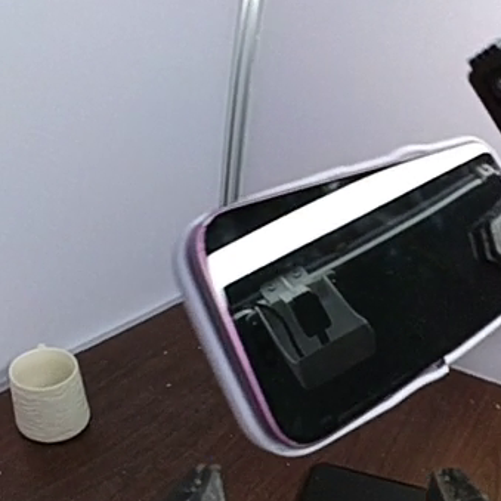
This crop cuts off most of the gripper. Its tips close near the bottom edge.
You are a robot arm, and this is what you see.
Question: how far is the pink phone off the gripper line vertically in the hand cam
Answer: up: 10 mm

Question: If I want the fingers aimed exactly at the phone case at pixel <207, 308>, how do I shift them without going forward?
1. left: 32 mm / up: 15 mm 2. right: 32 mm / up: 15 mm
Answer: 1. left: 32 mm / up: 15 mm

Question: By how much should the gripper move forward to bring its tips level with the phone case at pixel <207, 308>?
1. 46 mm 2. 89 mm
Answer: 1. 46 mm

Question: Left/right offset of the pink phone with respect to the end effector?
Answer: right: 4 mm

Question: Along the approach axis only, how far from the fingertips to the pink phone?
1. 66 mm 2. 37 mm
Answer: 1. 66 mm

